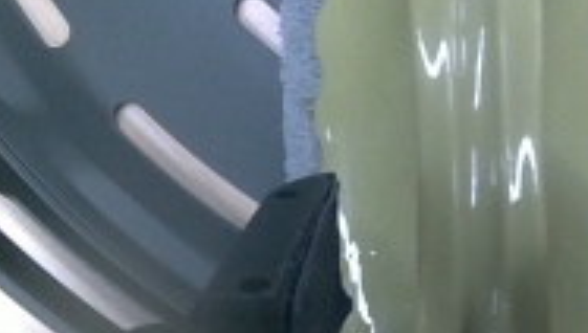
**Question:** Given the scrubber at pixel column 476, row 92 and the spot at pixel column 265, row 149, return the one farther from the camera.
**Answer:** The spot at pixel column 265, row 149

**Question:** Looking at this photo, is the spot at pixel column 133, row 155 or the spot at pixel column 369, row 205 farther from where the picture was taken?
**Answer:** The spot at pixel column 133, row 155

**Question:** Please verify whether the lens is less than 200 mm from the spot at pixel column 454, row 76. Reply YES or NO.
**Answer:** YES

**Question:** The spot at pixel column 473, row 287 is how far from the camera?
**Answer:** 110 mm

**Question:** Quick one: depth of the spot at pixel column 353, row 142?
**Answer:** 124 mm

